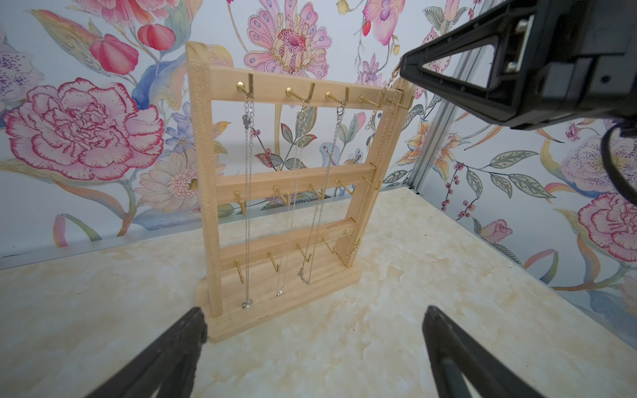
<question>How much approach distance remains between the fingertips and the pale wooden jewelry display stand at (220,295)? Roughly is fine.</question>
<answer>Around 0.12 m forward.</answer>
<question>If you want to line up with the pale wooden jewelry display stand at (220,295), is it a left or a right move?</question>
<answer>Hmm, left.</answer>
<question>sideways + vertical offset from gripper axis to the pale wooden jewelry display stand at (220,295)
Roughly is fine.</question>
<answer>The gripper should go 0.11 m left and 0.13 m down.</answer>
